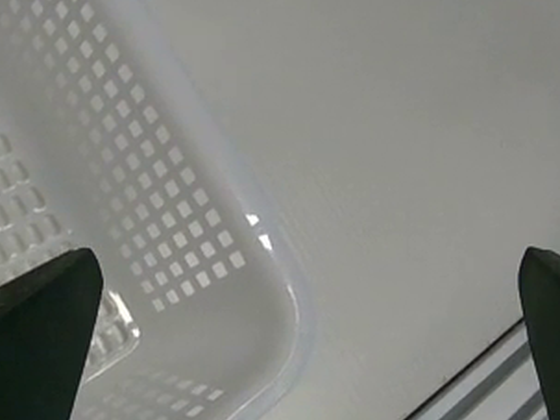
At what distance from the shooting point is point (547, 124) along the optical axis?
55.4cm

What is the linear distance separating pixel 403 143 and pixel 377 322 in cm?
12.4

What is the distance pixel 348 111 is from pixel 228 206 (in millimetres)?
191

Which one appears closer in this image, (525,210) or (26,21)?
(26,21)

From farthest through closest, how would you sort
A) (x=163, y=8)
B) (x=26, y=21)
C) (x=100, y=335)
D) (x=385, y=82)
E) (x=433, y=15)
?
(x=433, y=15) → (x=385, y=82) → (x=163, y=8) → (x=100, y=335) → (x=26, y=21)

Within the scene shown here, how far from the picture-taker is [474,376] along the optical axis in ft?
1.505

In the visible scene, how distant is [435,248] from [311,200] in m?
0.094

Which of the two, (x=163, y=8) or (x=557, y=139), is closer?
(x=163, y=8)

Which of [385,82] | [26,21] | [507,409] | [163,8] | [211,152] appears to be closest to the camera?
[211,152]

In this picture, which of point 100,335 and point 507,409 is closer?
point 100,335

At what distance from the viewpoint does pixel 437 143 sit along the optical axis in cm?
49.8

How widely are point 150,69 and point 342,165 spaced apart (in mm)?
184

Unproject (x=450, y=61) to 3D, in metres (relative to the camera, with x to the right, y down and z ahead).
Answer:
(0.126, -0.109, 0.525)

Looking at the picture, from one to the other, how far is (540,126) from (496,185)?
0.075 metres

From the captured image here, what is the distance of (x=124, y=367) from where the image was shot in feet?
1.168

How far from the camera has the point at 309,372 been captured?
412 millimetres

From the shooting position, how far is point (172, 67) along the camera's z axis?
1.002 ft

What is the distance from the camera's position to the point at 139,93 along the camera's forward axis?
310 mm

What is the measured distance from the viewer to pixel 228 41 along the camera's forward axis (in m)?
0.446

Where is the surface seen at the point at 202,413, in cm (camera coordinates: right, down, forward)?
(-2.9, 7.7, 28.1)

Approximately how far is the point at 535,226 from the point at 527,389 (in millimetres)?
117

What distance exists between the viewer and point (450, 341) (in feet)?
1.507

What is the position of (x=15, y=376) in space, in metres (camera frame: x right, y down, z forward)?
(-0.040, 0.025, 0.114)
